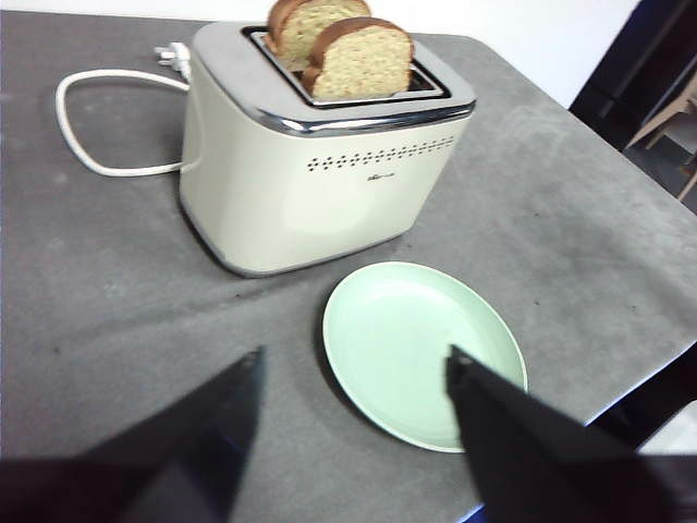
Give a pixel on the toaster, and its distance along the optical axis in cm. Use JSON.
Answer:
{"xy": [315, 163], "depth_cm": 38.0}

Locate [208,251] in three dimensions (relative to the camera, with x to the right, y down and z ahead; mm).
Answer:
(-144, -11, 483)

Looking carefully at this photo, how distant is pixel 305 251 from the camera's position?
0.465 m

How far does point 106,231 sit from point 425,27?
0.888 meters

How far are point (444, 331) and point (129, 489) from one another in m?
0.447

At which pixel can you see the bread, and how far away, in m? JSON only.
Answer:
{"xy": [365, 60], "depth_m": 0.401}

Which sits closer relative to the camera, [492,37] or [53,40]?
[53,40]

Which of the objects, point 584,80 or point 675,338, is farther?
point 584,80

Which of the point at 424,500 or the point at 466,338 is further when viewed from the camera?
the point at 466,338

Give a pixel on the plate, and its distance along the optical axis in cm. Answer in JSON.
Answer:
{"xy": [420, 350], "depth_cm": 47.3}

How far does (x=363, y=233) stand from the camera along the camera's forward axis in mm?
502

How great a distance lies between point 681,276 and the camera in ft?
2.403

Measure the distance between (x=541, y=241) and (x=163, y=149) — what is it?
1.628 ft

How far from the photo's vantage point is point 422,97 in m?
0.436

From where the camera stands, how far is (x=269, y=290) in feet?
1.551

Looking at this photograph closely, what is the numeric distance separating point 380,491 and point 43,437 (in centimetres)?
23.9

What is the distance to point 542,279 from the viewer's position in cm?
62.1

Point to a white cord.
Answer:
(62, 121)

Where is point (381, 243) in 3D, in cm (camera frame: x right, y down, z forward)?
(2.9, -2.2, 56.9)

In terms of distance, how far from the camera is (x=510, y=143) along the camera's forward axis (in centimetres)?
85.5

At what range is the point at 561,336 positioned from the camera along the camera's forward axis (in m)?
0.560
